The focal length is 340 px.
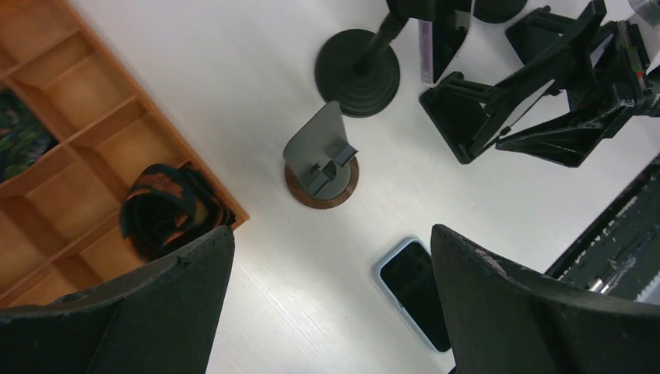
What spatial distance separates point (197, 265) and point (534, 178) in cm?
50.1

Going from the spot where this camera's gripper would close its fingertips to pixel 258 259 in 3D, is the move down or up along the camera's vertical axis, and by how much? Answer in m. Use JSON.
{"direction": "down", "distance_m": 0.068}

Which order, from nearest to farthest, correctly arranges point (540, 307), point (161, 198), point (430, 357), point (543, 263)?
1. point (540, 307)
2. point (161, 198)
3. point (430, 357)
4. point (543, 263)

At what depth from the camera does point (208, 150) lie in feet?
1.31

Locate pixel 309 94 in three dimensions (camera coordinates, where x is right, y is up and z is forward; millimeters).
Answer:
(-32, 118, 424)

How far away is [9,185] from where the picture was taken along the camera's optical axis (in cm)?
32.3

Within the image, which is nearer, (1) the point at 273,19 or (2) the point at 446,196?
(1) the point at 273,19

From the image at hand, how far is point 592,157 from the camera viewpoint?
19.72 inches

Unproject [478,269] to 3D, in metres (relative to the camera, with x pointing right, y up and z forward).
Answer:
(0.042, -0.024, 0.098)

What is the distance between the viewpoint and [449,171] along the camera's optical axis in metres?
0.46

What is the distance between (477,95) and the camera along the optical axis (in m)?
0.39

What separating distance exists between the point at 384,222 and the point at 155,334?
372mm

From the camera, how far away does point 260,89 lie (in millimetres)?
413

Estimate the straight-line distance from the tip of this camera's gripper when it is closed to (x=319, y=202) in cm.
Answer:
26.9

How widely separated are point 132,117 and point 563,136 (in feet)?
1.47

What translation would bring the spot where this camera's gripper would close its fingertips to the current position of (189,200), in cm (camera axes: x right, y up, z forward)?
(-13.6, 0.7, 16.8)

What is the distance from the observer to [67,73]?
37.2 centimetres

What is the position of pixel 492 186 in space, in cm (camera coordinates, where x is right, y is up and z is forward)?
(22.0, 0.2, 46.8)

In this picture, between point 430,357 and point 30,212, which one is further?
point 430,357

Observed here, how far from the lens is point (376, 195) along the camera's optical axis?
0.44 metres

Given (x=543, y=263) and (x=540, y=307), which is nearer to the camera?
(x=540, y=307)

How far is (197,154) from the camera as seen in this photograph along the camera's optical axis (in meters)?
0.39

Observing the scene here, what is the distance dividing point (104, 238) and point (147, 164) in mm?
93

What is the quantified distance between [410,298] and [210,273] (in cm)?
36.0

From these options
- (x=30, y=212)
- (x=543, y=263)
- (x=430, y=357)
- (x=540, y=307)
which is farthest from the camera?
(x=543, y=263)

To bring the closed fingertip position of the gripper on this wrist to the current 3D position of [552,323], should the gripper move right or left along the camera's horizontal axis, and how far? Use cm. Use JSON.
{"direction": "right", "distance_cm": 4.4}

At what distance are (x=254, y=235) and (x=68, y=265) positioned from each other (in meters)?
0.19
